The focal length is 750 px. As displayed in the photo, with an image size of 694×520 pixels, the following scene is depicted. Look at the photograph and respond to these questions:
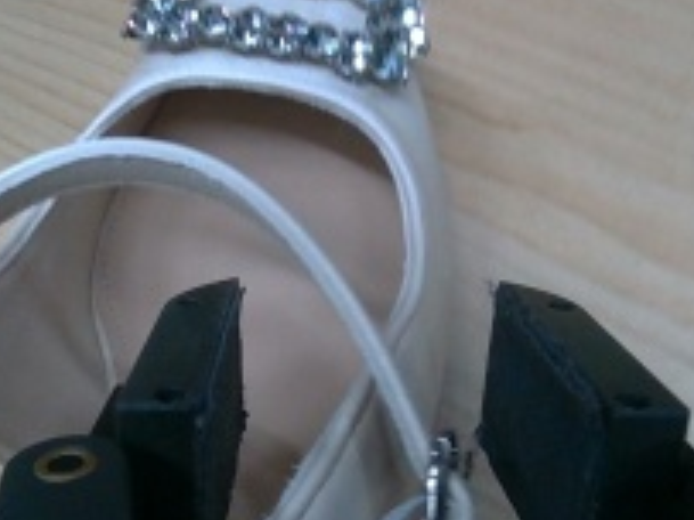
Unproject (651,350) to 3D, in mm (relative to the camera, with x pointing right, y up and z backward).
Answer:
(63, -19, -159)

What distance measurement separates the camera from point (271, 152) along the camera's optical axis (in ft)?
0.538

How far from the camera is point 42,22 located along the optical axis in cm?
20.7

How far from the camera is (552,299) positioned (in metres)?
0.101

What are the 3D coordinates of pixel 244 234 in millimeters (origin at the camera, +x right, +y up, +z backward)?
(-23, 5, -161)

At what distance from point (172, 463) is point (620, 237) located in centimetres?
13.0

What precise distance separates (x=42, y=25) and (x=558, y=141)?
14.2cm

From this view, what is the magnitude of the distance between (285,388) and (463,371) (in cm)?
3.8

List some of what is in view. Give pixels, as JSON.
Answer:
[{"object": "cream shoe", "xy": [254, 244]}]

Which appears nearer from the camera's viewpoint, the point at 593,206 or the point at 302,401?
the point at 302,401

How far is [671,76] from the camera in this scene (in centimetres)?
19.5

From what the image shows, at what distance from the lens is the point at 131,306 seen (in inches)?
6.04

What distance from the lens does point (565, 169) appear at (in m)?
0.182

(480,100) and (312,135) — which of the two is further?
(480,100)

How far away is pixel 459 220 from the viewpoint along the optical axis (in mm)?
175

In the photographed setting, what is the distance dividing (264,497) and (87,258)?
0.061 meters

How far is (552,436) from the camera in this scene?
8.5 centimetres

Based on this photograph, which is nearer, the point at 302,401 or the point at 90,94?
the point at 302,401
